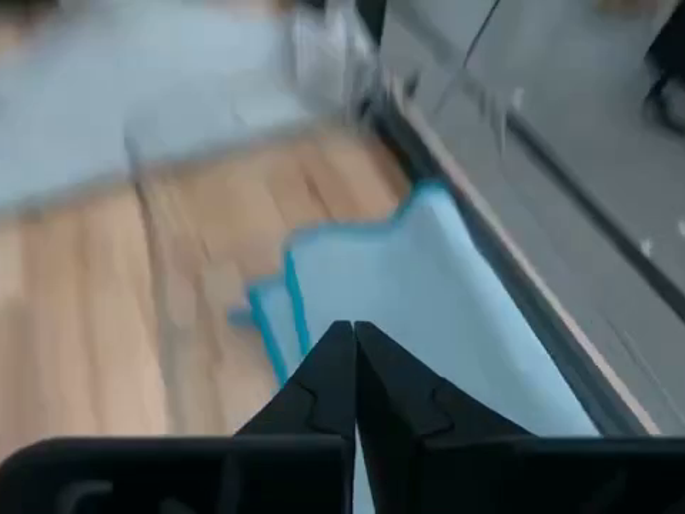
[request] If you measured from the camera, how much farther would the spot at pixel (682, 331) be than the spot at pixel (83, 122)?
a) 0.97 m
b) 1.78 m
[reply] a
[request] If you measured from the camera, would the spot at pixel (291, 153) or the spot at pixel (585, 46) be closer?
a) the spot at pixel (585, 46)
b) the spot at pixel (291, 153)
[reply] b
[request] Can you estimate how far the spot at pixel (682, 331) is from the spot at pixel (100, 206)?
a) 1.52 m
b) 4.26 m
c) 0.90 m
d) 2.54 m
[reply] a
